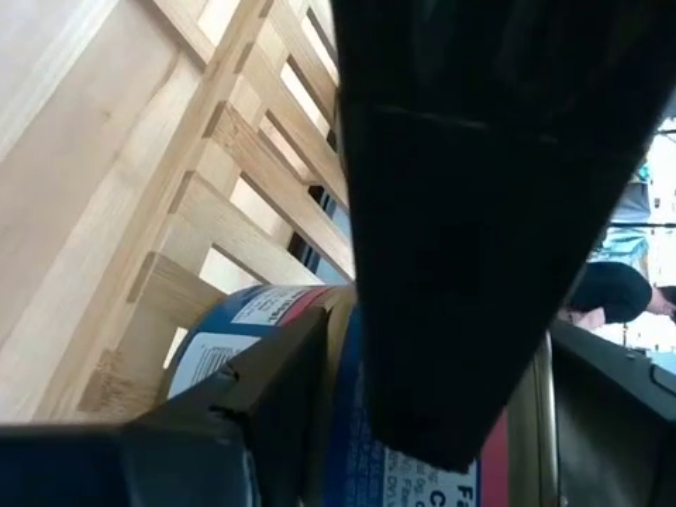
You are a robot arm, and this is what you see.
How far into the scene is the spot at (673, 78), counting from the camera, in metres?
approximately 0.038 m
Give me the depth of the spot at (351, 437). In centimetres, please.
approximately 8.8 cm
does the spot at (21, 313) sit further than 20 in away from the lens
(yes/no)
no
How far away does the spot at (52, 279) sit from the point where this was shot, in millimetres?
approximately 272 mm
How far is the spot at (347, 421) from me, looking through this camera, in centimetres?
approximately 9.0 cm
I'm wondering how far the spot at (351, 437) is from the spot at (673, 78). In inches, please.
approximately 3.0 in
